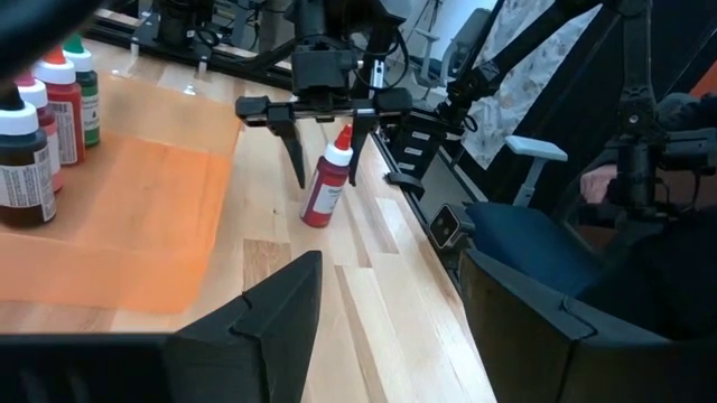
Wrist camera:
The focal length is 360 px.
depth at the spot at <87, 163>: 0.362 m
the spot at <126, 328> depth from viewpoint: 0.250 m
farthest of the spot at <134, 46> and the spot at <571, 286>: the spot at <571, 286>
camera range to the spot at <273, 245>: 0.366 m
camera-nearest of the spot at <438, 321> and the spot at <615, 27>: the spot at <438, 321>
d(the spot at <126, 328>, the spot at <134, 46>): 0.549 m
